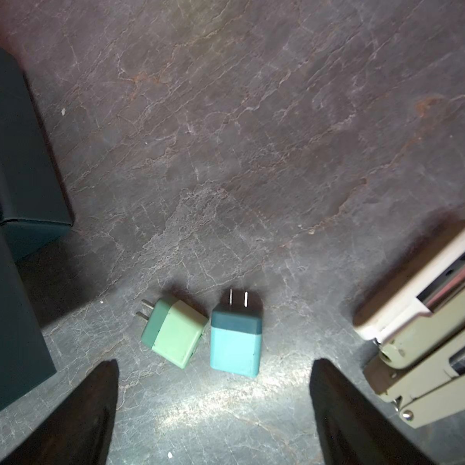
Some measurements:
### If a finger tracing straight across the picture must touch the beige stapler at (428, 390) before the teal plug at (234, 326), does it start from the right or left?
right

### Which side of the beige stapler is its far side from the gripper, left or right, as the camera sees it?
right

